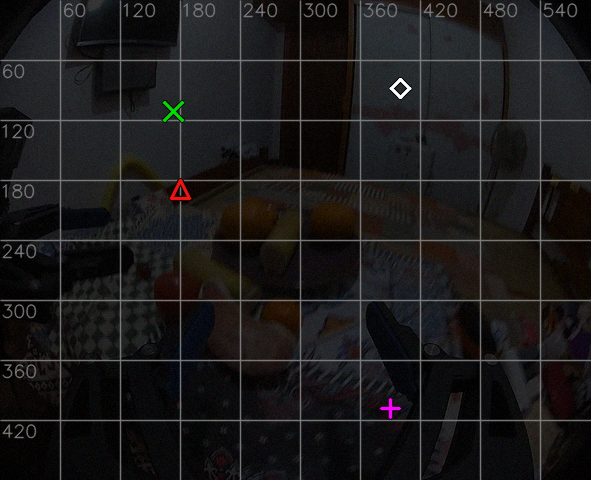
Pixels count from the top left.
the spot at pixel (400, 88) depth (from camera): 1.472 metres
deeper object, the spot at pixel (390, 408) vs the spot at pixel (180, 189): the spot at pixel (180, 189)
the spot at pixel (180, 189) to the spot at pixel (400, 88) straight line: 1.925 metres
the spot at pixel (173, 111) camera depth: 1.243 metres
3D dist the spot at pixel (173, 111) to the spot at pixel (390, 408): 1.773 metres
